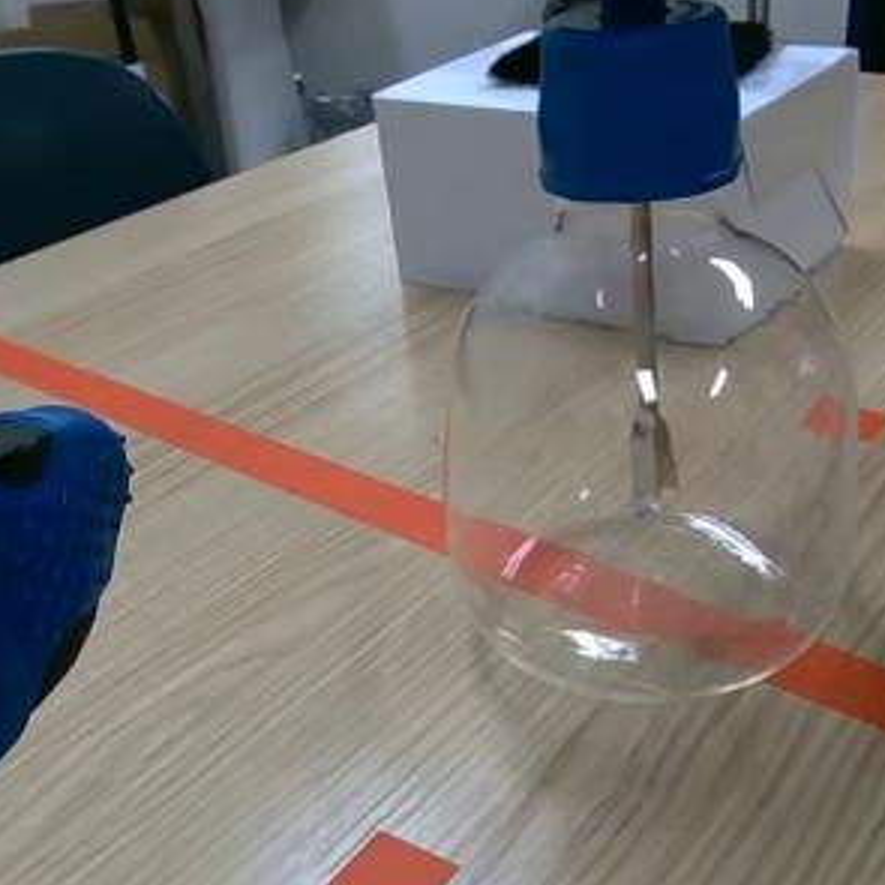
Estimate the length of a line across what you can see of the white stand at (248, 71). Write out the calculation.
Real size ≈ 16.0 cm
Opposite edges: (214, 78), (291, 64)
Size in the image = √((291 - 214)² + (78 - 64)²) = 78 px
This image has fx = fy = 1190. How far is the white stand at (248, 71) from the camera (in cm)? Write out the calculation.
Depth = focal length × real size / size in the image = 1190 × 16.0 / 78 = 244.1 cm
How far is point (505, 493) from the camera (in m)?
0.239
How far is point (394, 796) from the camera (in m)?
0.247
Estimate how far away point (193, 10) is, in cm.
237.2
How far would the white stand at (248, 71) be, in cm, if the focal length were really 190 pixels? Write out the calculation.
Depth = focal length × real size / size in the image = 190 × 16.0 / 78 = 39.0 cm
